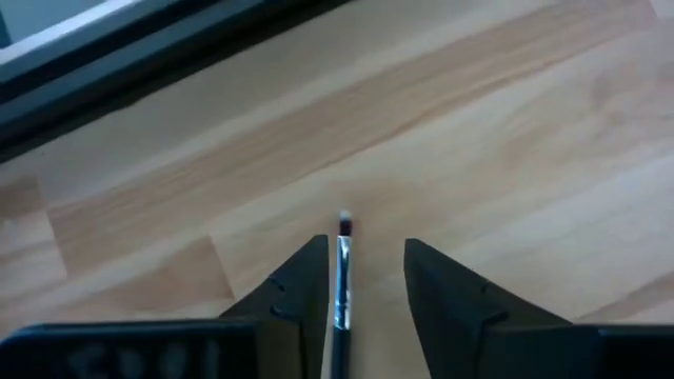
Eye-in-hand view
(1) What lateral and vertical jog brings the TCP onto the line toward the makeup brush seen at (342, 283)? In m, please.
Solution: left 0.009 metres, down 0.012 metres
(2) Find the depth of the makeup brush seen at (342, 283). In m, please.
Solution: 0.113 metres
